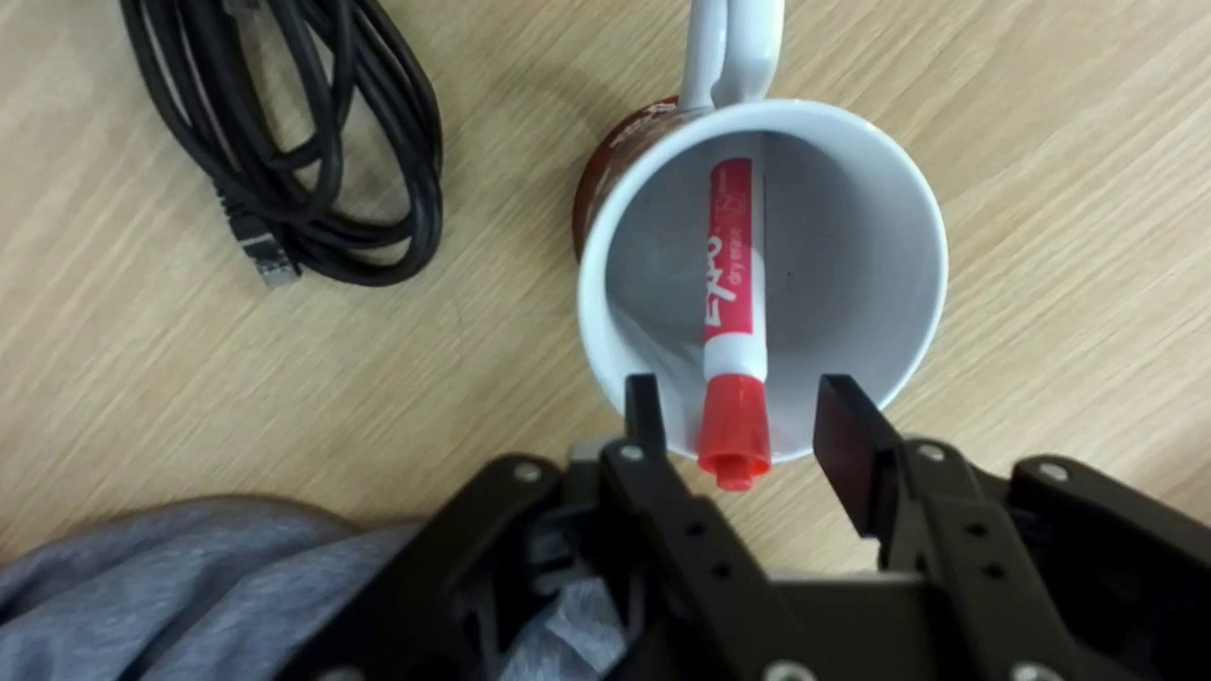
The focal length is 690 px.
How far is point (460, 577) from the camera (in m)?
0.093
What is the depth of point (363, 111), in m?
0.226
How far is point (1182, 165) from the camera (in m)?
0.258
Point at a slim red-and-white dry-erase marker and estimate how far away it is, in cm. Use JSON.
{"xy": [734, 275], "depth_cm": 18.2}
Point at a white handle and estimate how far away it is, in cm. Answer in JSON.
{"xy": [747, 57], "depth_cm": 15.5}
